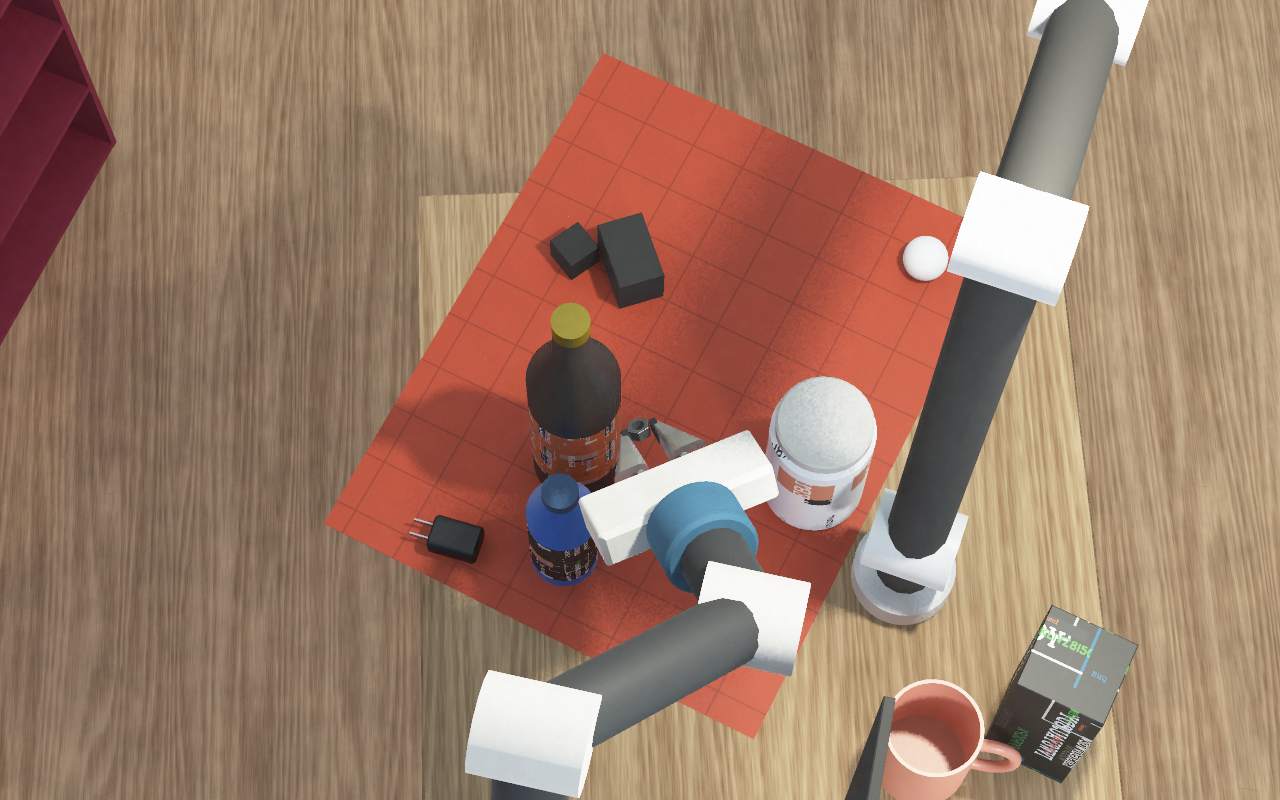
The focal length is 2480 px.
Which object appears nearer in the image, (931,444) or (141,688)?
(931,444)

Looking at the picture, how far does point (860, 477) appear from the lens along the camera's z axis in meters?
2.035

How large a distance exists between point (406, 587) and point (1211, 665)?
3.185 ft

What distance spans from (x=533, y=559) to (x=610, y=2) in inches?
54.65

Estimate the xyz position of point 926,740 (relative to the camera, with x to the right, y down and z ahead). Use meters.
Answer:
(0.237, 0.281, 2.053)

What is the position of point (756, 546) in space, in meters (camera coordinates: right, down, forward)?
(0.082, 0.103, 1.748)

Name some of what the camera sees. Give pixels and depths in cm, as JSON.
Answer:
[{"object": "block", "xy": [574, 250], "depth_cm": 218.5}, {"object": "box", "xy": [630, 260], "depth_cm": 216.5}]

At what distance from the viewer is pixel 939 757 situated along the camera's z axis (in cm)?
204.8

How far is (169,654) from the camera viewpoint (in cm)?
296.9

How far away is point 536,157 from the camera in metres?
3.217

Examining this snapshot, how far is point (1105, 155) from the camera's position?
3.223 m

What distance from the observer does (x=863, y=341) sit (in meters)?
2.188

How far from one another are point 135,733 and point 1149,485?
126.2 centimetres

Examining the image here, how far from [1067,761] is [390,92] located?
1.591 meters

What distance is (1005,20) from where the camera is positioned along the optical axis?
329.6 cm

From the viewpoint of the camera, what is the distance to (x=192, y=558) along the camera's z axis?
3.014 m

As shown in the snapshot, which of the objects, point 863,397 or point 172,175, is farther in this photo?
point 172,175
